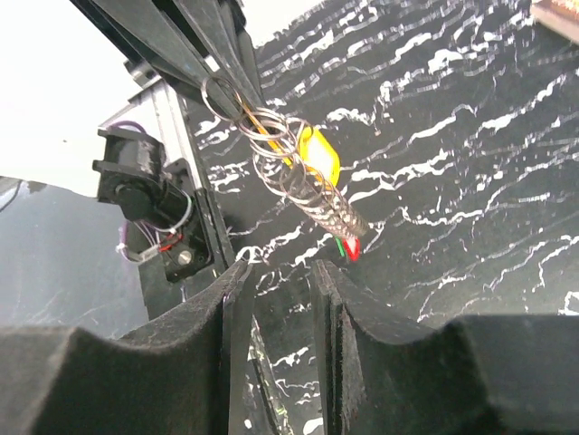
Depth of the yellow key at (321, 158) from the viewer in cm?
18.7 centimeters

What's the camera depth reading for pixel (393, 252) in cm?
37.4 centimeters

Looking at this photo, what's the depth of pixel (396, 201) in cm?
39.8 centimeters

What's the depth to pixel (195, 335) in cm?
7.3 centimeters

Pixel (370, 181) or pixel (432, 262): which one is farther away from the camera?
pixel (370, 181)

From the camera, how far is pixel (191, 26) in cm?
16.0 centimeters

